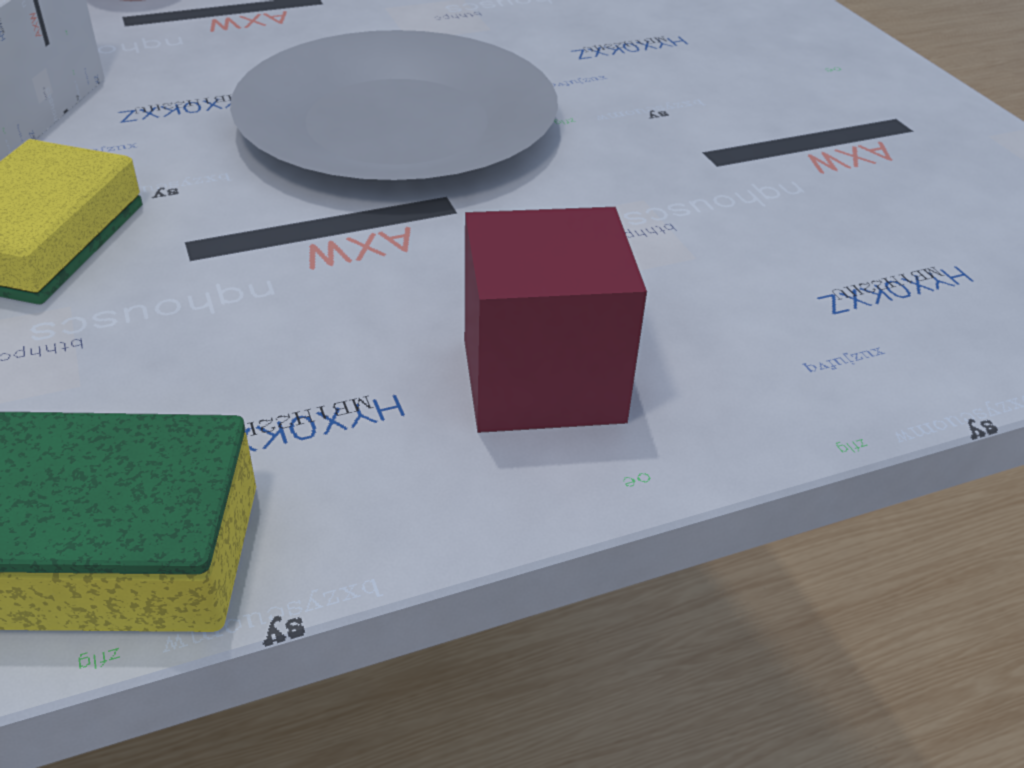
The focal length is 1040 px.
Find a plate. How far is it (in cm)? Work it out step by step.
Pixel: (394, 104)
Endpoints: (231, 105), (557, 105)
Span in pixels = 557 - 231 = 326 px
Real span ≈ 17.7 cm
Depth = focal length * real span / span in pixels = 1040 * 17.7 / 326 = 56.5 cm
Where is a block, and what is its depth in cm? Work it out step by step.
Pixel: (551, 318)
Endpoints: (551, 209), (559, 427)
Span in pixels = sqrt((559 - 551)^2 + (427 - 209)^2) = 218 px
Real span ≈ 8.4 cm
Depth = focal length * real span / span in pixels = 1040 * 8.4 / 218 = 40.1 cm
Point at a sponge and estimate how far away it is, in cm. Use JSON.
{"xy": [58, 213], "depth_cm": 45.7}
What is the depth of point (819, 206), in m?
0.536
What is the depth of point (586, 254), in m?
0.383
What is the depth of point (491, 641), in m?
1.207
